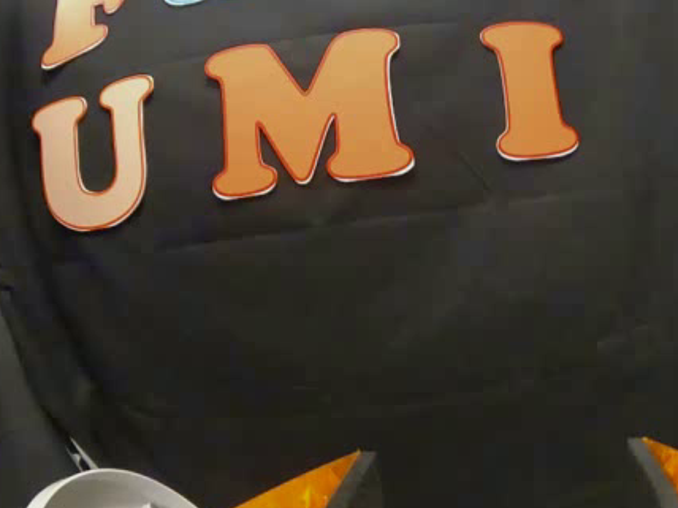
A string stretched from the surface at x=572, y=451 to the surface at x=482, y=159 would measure 0.730 metres.
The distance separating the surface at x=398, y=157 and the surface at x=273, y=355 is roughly 0.498 metres.
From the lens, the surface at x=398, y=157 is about 0.970 metres away.
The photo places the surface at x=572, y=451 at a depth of 0.941 metres.
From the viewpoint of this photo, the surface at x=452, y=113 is 0.973 metres away.
